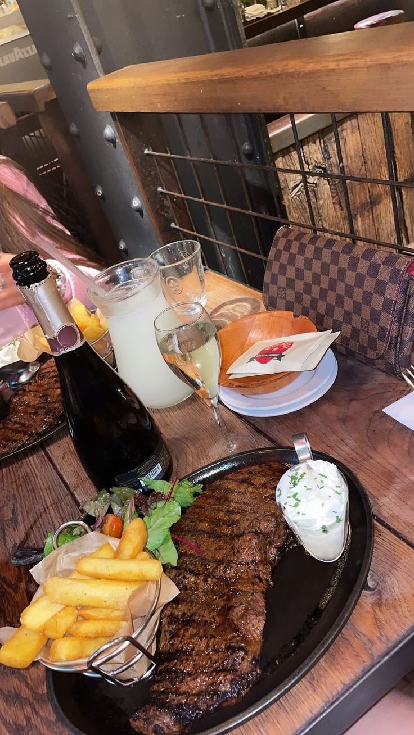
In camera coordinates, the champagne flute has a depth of 0.876 m.
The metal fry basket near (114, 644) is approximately 0.101 m in width.
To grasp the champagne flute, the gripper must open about 0.058 m.
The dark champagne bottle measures 0.075 m across.
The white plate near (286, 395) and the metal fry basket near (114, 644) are 0.385 m apart.
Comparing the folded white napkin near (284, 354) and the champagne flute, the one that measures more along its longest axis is the champagne flute.
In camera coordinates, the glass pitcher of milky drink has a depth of 0.977 m.
